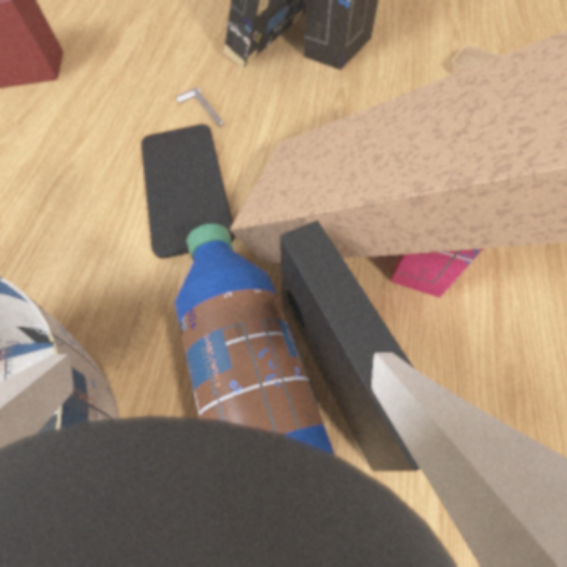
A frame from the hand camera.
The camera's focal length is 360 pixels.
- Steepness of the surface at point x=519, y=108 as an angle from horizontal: 37°
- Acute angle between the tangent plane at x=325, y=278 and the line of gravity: 90°
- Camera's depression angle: 63°
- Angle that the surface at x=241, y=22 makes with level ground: 90°
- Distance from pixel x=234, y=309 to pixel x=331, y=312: 5.3 cm
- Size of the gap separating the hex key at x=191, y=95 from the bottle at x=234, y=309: 14.8 cm
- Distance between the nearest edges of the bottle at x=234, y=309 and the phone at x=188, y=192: 1.6 cm
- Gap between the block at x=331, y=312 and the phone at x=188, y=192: 6.3 cm
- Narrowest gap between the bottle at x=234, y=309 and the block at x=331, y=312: 0.7 cm
